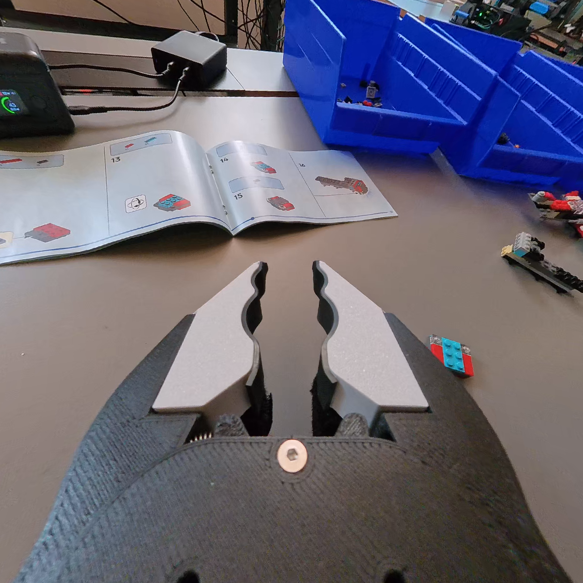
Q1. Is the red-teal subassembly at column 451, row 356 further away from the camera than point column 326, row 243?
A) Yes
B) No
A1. B)

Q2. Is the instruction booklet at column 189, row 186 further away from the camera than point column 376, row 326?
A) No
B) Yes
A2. B)

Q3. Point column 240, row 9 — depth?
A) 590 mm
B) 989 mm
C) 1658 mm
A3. C)

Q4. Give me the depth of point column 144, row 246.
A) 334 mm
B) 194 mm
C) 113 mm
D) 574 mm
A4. B)

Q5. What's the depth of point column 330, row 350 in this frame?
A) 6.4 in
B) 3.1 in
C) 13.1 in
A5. B)

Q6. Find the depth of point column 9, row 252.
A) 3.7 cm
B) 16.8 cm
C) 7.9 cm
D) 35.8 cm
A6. B)

